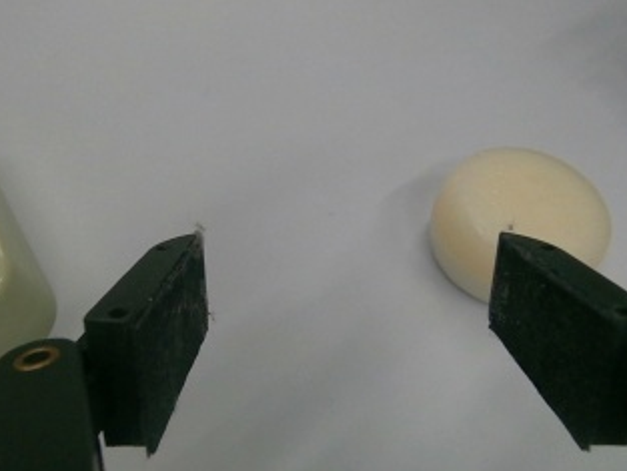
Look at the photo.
Straight-line distance, the soap at [521, 217] to point [391, 31]: one hundred ninety-three millimetres.
Weighing point [317, 135] against the soap at [521, 217] for camera distance, the nearer is the soap at [521, 217].
Straight-line distance, point [31, 51] to point [197, 193]: one hundred sixty-seven millimetres.
Point [391, 31] lies at roughly three hundred millimetres from the camera.
From the viewpoint of this photo, point [197, 193] is two hundred eight millimetres away.
